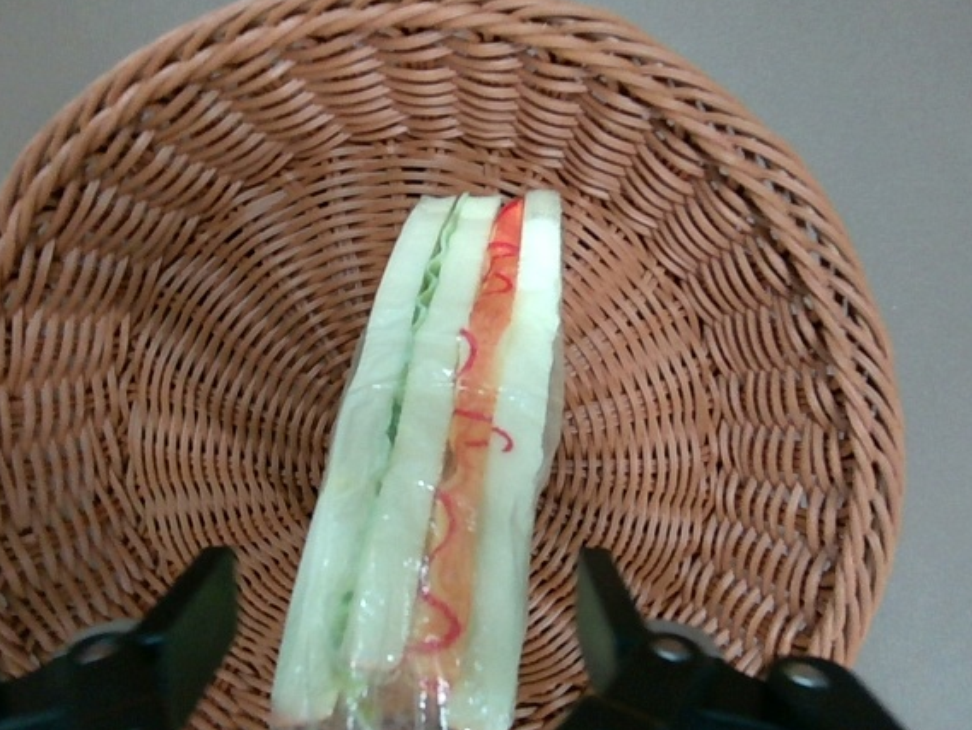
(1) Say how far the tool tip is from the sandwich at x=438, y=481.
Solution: 31 millimeters
